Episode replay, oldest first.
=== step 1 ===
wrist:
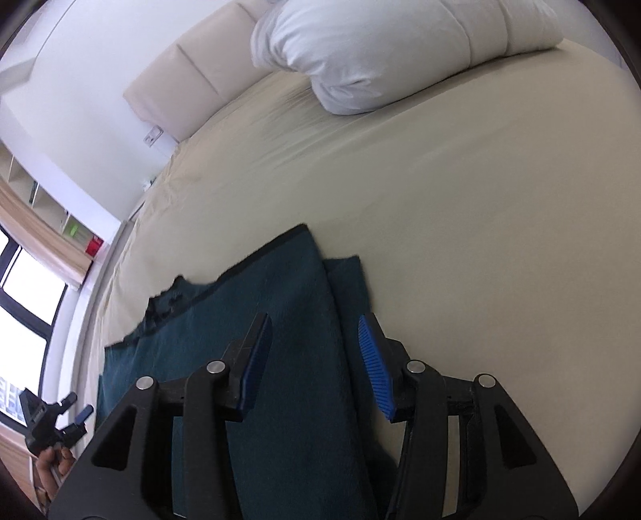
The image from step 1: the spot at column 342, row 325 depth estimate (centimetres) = 16.0
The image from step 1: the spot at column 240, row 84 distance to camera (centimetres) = 110.8
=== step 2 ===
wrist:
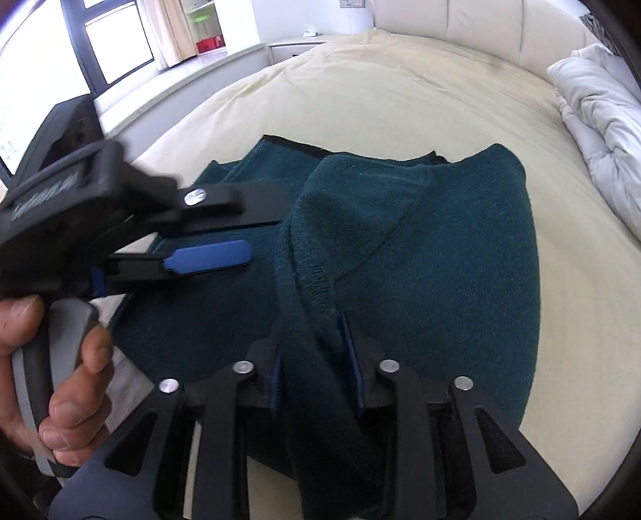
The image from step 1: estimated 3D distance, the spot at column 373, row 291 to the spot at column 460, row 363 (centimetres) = 7.7
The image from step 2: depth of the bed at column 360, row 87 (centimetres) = 35.0
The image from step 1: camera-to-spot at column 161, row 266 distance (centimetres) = 38.4
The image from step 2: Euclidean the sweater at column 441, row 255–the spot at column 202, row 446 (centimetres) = 14.9
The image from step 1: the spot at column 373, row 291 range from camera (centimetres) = 16.6
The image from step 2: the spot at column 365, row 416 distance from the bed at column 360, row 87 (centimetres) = 44.9
